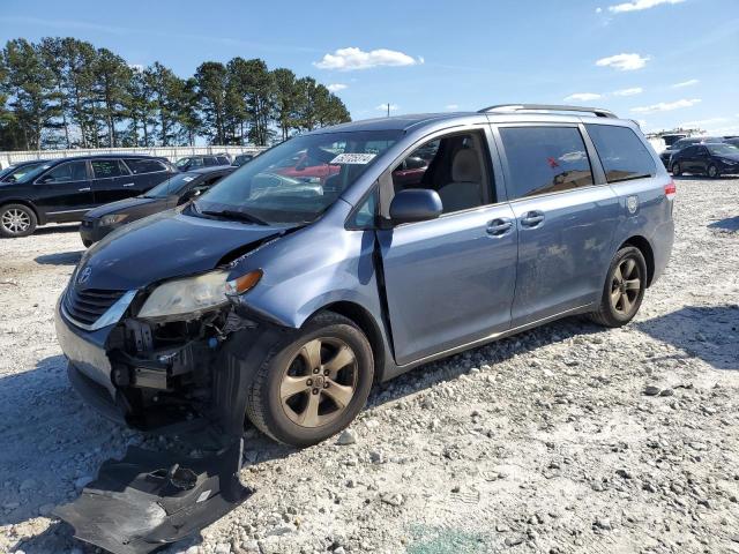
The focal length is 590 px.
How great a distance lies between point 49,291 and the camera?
7242 millimetres

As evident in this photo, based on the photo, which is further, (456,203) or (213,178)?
(213,178)

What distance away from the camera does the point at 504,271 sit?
3898 mm

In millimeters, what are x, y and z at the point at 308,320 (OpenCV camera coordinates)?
(-315, 225, 3062)

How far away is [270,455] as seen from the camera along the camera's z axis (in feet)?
10.6

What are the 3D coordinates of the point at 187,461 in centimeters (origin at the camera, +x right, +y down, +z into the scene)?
(-90, 91, 291)

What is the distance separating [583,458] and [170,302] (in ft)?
7.51

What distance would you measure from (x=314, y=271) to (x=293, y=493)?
1.11m

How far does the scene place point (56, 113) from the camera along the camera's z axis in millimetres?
60531

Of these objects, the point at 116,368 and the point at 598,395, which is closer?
the point at 116,368

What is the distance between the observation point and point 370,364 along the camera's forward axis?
3.33m

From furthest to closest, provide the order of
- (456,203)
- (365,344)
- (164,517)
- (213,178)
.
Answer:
(213,178) > (456,203) > (365,344) > (164,517)

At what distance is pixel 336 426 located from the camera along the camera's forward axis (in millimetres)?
3295

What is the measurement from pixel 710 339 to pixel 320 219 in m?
3.57

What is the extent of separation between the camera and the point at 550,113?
4605 millimetres

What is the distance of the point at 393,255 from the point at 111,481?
5.99ft

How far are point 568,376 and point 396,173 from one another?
6.31ft

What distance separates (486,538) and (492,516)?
6.3 inches

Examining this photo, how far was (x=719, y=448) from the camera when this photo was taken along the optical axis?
3201mm

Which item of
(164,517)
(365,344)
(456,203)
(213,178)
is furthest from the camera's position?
(213,178)

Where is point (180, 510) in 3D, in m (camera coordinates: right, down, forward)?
(-0.83, 1.03, 2.59)

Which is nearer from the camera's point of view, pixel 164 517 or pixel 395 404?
pixel 164 517

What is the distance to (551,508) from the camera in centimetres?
272
